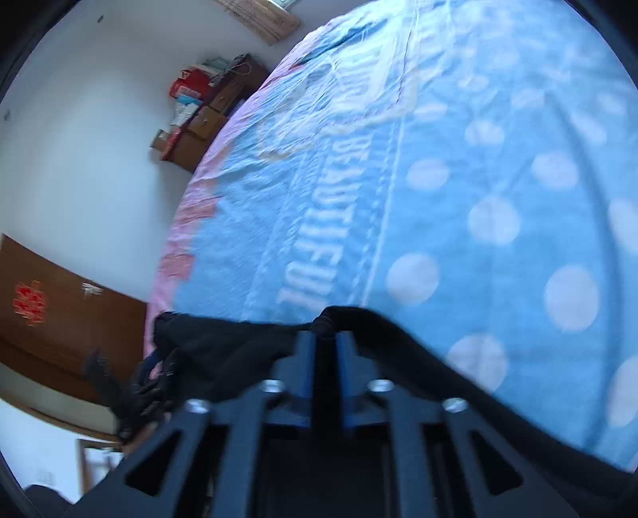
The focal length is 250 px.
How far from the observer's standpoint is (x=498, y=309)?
9.0cm

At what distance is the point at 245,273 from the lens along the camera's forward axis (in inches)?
9.77

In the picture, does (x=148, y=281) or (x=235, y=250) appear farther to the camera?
(x=148, y=281)

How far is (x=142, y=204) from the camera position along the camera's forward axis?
1598 mm

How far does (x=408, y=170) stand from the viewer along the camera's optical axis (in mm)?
154

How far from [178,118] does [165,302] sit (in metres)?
1.881

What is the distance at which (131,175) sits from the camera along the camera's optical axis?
4.874 feet

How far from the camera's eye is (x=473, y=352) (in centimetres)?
9.2

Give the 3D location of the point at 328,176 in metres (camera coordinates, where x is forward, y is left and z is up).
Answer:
(0.211, -0.006, 0.089)

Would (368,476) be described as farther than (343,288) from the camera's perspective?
No

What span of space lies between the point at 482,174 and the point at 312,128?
0.229 metres

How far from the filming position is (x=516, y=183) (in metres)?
0.097

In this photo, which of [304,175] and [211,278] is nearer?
[304,175]

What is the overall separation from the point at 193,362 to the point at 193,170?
2163 millimetres

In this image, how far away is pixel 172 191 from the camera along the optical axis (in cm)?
178.8

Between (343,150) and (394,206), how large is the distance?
0.097m

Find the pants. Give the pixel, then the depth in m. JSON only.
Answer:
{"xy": [330, 318], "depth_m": 0.129}

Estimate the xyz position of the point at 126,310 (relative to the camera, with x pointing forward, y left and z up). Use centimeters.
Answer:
(144.2, 151.0, -28.3)
